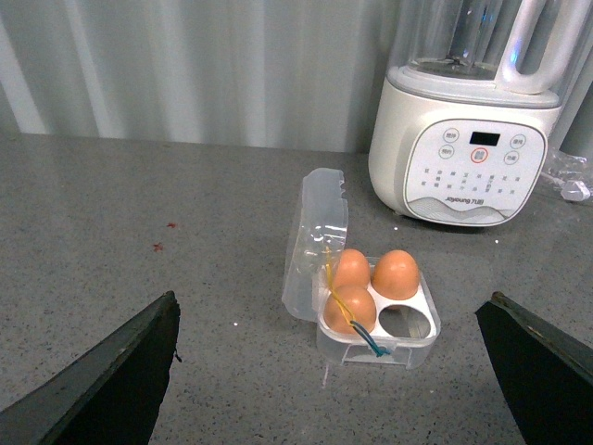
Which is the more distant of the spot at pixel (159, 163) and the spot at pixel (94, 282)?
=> Farther: the spot at pixel (159, 163)
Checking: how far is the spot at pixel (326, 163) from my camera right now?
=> 67.1 centimetres or so.
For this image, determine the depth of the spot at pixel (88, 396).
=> It's 6.3 centimetres away.
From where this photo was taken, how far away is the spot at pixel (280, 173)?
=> Roughly 62.0 centimetres.
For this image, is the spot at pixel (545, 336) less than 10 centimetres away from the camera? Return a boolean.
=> true
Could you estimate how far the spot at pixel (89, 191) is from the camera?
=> Maybe 53.1 centimetres.
